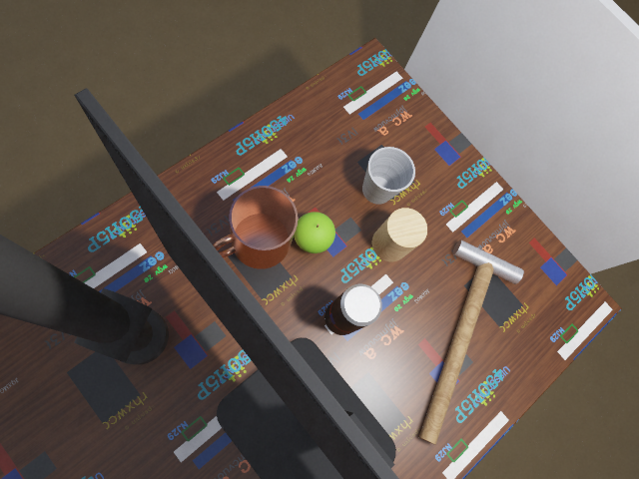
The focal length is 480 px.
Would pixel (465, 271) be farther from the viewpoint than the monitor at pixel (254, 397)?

yes

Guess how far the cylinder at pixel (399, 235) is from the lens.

roughly 68.4 cm

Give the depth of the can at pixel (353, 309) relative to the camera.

roughly 59.5 cm

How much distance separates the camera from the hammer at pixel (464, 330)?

roughly 72.3 cm

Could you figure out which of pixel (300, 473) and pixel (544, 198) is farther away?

pixel (544, 198)

